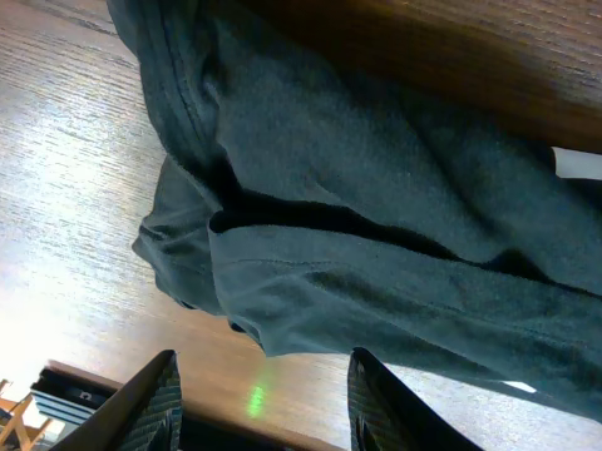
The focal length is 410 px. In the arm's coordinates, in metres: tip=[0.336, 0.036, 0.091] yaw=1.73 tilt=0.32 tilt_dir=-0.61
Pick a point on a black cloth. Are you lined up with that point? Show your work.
Black cloth: at (368, 224)
Spot straight below the gripper: (307, 206)
Error right in the picture ≈ 0.023 m
Error up in the picture ≈ -0.005 m
Picture right, in the arm's axes = (cos(yaw), sin(yaw)) = (cos(1.73), sin(1.73)) = (-0.159, 0.987)
Picture up, in the arm's axes = (-sin(yaw), cos(yaw)) = (-0.987, -0.159)
Move = error right * picture right + error up * picture up = 0.023 * (-0.159, 0.987) + (-0.005) * (-0.987, -0.159) = (0.001, 0.023) m
Target = tip + move = (0.336, 0.036) + (0.001, 0.023) = (0.337, 0.059) m
Length of the move = sqrt(0.001^2 + 0.023^2) = 0.023 m
Lined up (within 0.02 m)? 0.023 >= 0.02, so no
